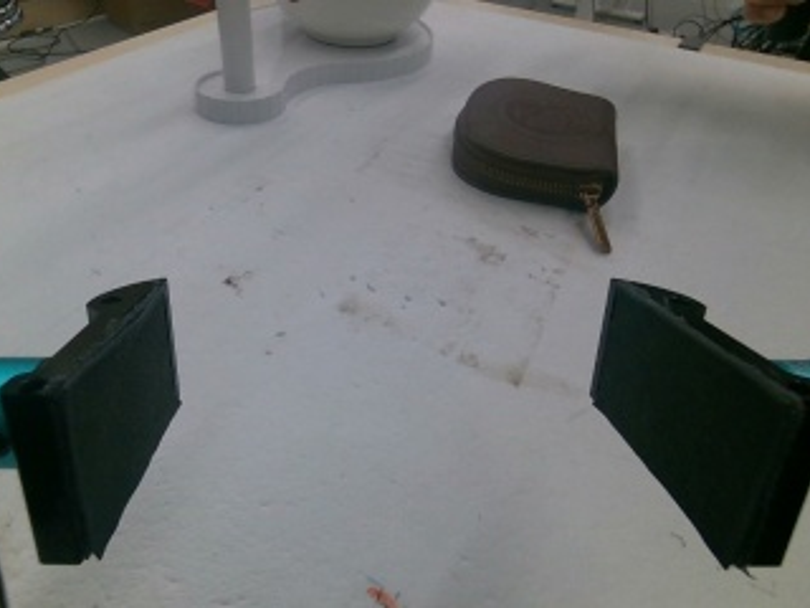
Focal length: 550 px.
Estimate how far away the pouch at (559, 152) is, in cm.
30.4
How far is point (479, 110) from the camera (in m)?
0.309
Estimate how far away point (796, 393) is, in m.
0.065
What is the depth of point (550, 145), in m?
0.281
